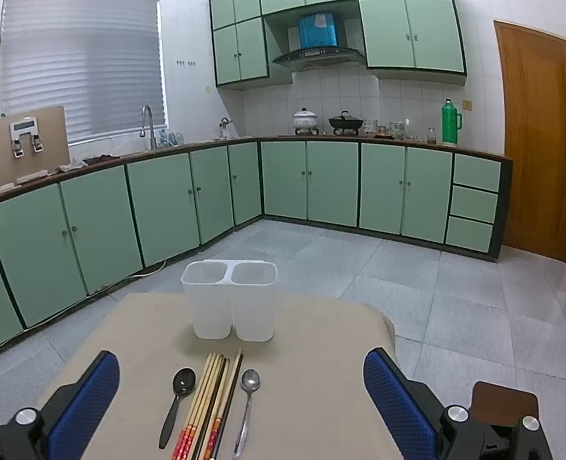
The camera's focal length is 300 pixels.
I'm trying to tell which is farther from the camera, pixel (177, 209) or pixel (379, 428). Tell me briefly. Pixel (177, 209) lies farther out.
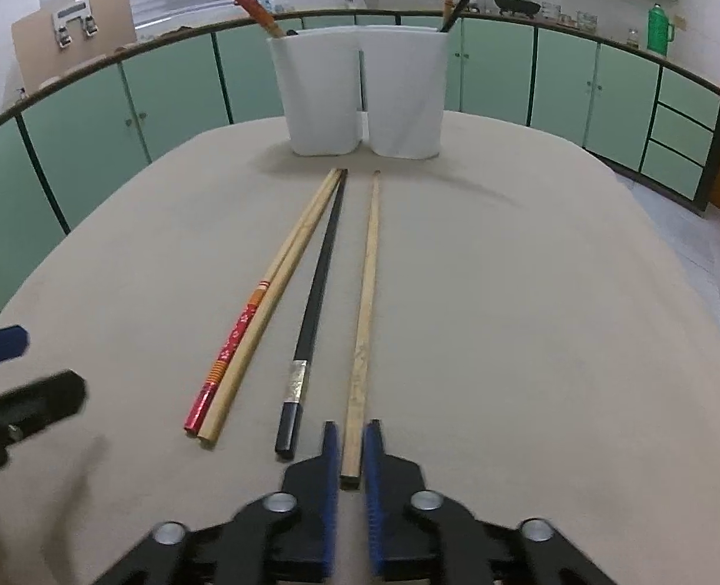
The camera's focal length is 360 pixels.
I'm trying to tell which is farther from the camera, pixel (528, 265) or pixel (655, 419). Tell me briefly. Pixel (528, 265) lies farther out.
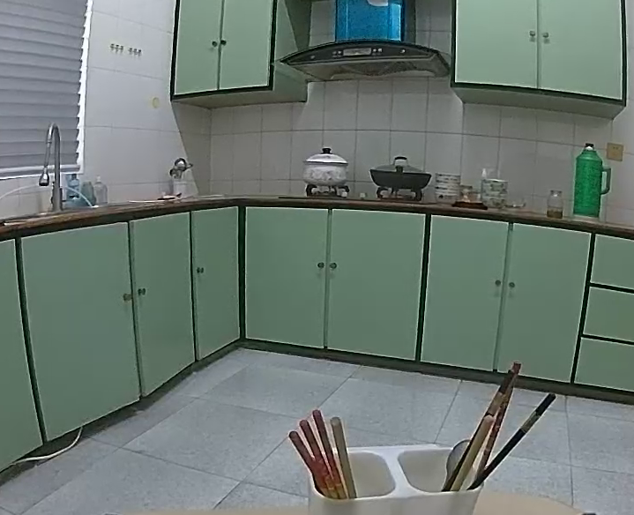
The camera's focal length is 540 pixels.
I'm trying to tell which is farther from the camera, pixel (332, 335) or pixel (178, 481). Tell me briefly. Pixel (332, 335) lies farther out.
